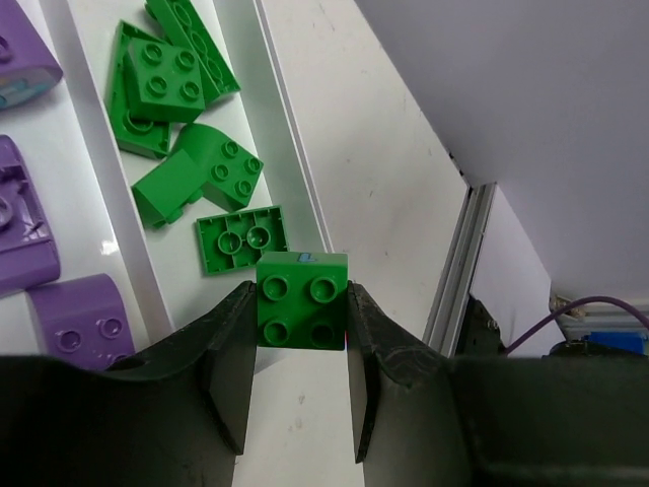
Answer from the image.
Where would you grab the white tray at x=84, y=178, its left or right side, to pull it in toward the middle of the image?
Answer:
right
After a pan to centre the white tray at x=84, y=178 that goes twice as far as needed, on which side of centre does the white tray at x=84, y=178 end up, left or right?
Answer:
right
